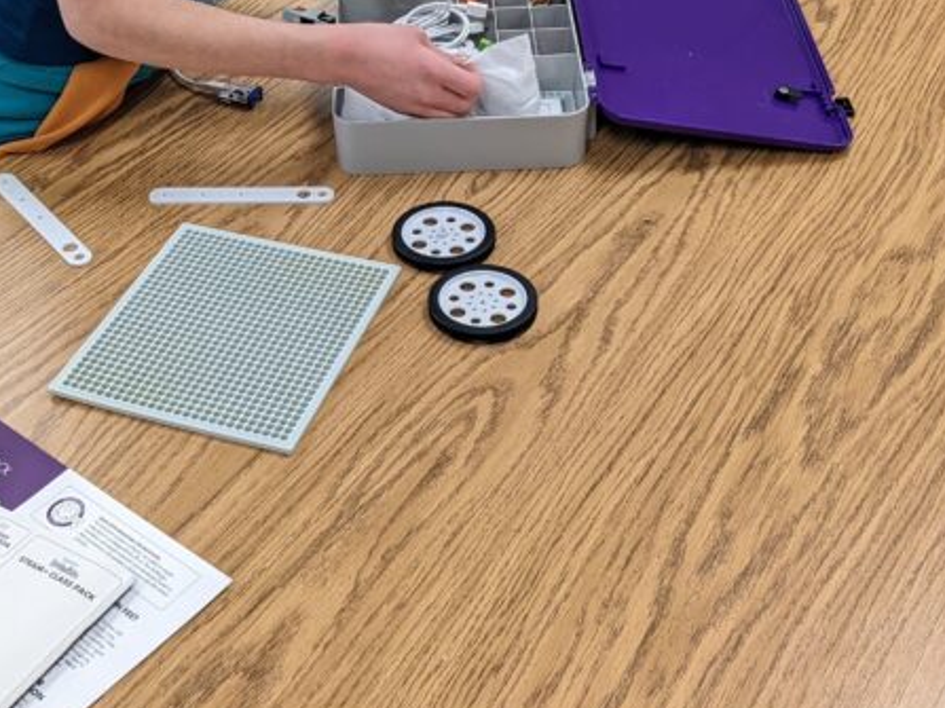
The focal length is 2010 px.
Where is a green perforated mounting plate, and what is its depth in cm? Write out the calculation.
Pixel: (229, 339)
Edge pixels: (51, 385), (390, 286)
Apparent size = √((390 - 51)² + (385 - 286)²) = 353 px
Physical size ≈ 25.5 cm
Depth = focal length × physical size / apparent size = 2010 × 25.5 / 353 = 145.2 cm
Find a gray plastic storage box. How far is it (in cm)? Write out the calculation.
Pixel: (605, 36)
Edge pixels: (343, 17), (819, 49)
Apparent size = √((819 - 343)² + (49 - 17)²) = 477 px
Physical size ≈ 40.9 cm
Depth = focal length × physical size / apparent size = 2010 × 40.9 / 477 = 172.3 cm
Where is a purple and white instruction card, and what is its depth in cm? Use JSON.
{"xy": [81, 533], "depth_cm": 131.9}
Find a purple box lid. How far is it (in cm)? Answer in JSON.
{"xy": [694, 30], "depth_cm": 173.6}
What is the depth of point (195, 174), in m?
1.62
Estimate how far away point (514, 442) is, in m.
1.39
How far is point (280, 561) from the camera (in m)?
1.31
